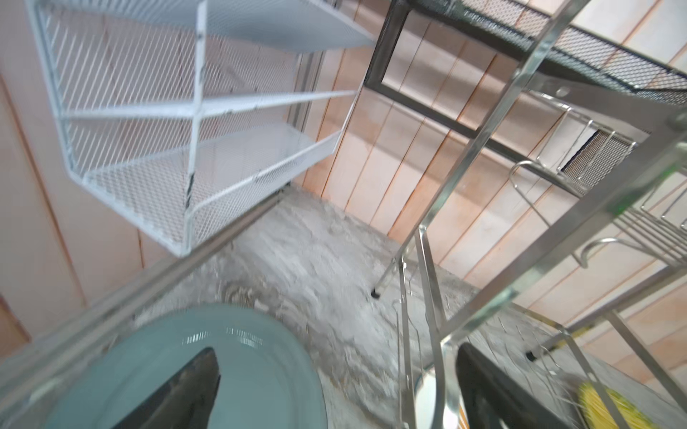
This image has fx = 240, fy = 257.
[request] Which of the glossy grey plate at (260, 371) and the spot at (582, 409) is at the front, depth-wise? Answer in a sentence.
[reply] Weighing the glossy grey plate at (260, 371) against the spot at (582, 409) for camera distance, the nearer is the glossy grey plate at (260, 371).
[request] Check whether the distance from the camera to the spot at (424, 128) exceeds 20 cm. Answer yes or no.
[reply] Yes.
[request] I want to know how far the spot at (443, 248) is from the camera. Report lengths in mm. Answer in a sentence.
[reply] From the viewpoint of this photo, the spot at (443, 248) is 550 mm away.
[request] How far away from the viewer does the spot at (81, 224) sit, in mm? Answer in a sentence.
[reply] From the viewpoint of this photo, the spot at (81, 224) is 260 mm away.
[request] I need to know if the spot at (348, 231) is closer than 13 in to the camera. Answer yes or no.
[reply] No.
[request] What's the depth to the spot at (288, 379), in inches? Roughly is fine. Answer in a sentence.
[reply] Seen from the camera, the spot at (288, 379) lies at a depth of 11 in.
